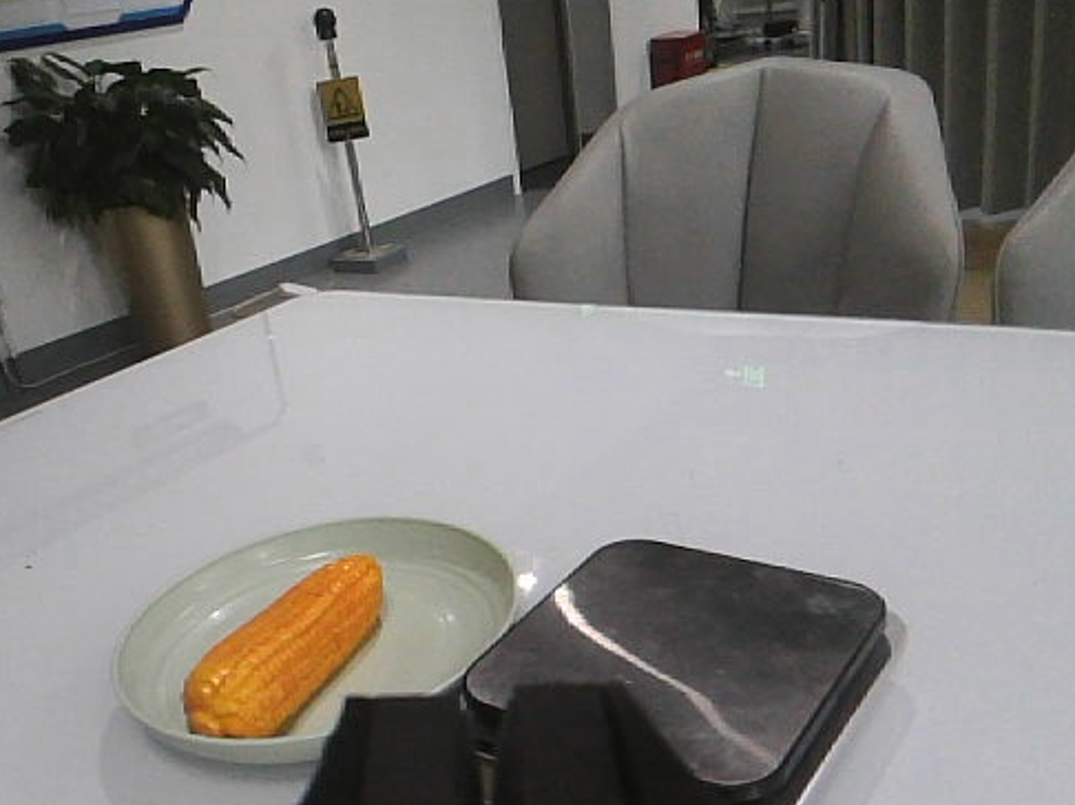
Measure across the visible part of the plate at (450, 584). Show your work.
Physical span ~ 19.1 cm
Edge pixels: (145, 723), (484, 541)
Apparent span = sqrt((484 - 145)**2 + (723 - 541)**2) = 385 px
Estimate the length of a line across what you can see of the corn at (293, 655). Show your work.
Physical span ~ 4.3 cm
Edge pixels: (255, 617), (322, 684)
Apparent span = sqrt((322 - 255)**2 + (684 - 617)**2) = 95 px
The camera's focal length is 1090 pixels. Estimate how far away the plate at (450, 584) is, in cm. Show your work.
Depth = focal length * physical span / apparent span = 1090 * 19.1 / 385 = 54.1 cm
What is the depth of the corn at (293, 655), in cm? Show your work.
Depth = focal length * physical span / apparent span = 1090 * 4.3 / 95 = 49.3 cm
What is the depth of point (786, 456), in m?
0.681
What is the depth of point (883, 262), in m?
1.066
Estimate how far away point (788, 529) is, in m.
0.597
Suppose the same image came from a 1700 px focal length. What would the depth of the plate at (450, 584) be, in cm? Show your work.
Depth = focal length * physical span / apparent span = 1700 * 19.1 / 385 = 84.3 cm
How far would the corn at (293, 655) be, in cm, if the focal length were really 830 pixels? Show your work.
Depth = focal length * physical span / apparent span = 830 * 4.3 / 95 = 37.6 cm
